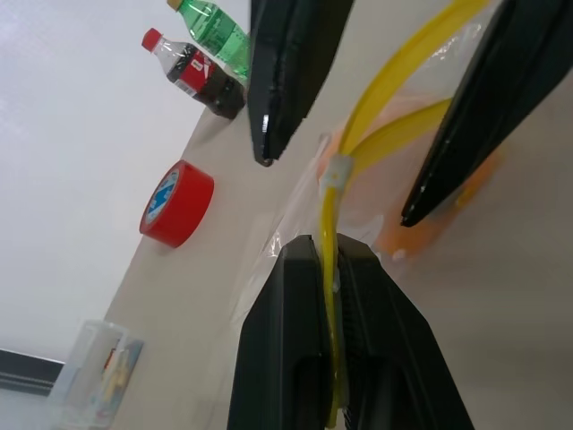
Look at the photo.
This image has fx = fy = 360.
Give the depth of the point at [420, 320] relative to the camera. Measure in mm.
63 millimeters
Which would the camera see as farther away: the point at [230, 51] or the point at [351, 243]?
the point at [230, 51]
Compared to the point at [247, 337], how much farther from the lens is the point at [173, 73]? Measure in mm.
389 millimeters
